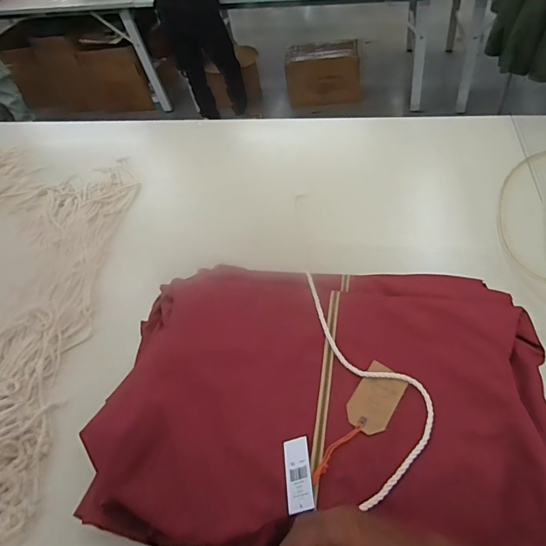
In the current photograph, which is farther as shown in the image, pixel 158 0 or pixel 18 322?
pixel 158 0

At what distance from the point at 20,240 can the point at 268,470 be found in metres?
0.863

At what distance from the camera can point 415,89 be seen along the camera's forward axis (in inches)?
93.61

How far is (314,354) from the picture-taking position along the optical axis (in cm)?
62.0

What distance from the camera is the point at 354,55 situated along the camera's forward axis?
2.456m

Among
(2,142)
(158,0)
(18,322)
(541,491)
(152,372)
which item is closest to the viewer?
(541,491)

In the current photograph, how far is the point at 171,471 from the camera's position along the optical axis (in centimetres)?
55.1

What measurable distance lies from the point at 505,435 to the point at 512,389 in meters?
0.061

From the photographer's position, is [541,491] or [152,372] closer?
[541,491]

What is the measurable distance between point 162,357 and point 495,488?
1.585 feet

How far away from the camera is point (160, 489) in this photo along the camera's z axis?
0.548 metres

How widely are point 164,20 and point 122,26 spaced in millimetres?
473

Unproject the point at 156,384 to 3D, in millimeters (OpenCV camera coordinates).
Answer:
(-161, 156, 616)

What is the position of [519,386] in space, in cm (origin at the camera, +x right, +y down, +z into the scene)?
(34.3, 15.6, 53.4)

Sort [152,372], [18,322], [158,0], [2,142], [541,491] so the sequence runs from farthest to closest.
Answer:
[158,0]
[2,142]
[18,322]
[152,372]
[541,491]

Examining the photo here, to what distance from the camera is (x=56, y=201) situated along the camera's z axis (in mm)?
1138

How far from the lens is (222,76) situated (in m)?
2.352

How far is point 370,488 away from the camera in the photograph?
0.506 metres

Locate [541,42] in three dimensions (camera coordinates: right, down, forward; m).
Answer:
(0.780, -0.668, 1.016)

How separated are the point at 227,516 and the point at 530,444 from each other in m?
0.386

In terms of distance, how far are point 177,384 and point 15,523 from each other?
333 mm

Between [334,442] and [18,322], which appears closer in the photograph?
[334,442]

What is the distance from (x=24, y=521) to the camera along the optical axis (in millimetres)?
687
